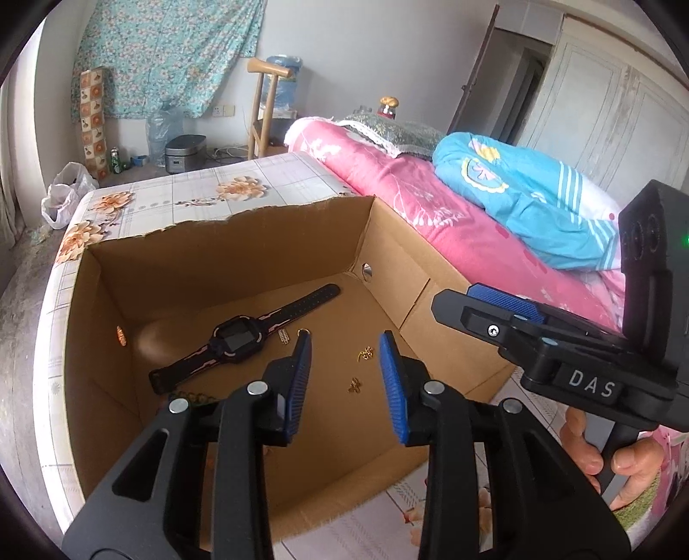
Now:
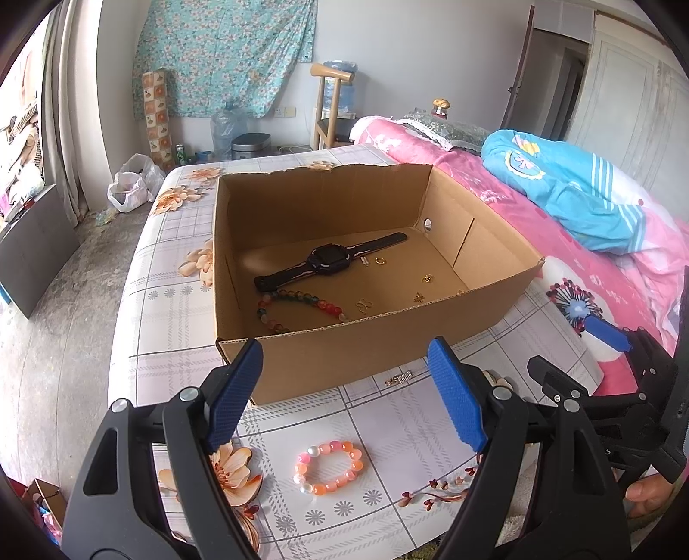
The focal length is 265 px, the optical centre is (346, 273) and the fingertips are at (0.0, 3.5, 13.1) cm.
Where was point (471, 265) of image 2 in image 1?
[424, 332]
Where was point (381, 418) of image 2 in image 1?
[318, 543]
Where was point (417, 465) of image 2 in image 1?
out of view
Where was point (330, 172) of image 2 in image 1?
[226, 223]
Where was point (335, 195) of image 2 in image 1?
[238, 250]
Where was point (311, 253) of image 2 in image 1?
[213, 334]
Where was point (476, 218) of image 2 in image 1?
[432, 278]
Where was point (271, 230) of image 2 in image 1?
[164, 301]
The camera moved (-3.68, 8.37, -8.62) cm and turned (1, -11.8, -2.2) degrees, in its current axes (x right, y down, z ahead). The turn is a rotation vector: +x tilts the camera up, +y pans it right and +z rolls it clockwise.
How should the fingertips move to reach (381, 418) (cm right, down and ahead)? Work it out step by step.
Match in image 1: (318, 543)
Lens distortion: too large to triangulate
Depth by eye ~ 21.1 cm
Right of the camera ~ 3.1 cm
Down from the camera ~ 13.0 cm
Offset = (right, down, depth) - fingertips = (3.1, 13.0, 21.1) - (0.0, 3.5, 13.1) = (3.1, 9.5, 8.0) cm
Between the fingers? no
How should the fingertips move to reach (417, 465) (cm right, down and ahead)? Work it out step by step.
Match in image 1: out of view, so can't triangulate
Depth by eye ~ 17.9 cm
Right of the camera ~ 6.1 cm
Down from the camera ~ 16.6 cm
Offset = (right, down, depth) - fingertips = (6.1, 16.6, 17.9) - (0.0, 3.5, 13.1) = (6.1, 13.1, 4.8) cm
Between the fingers? no
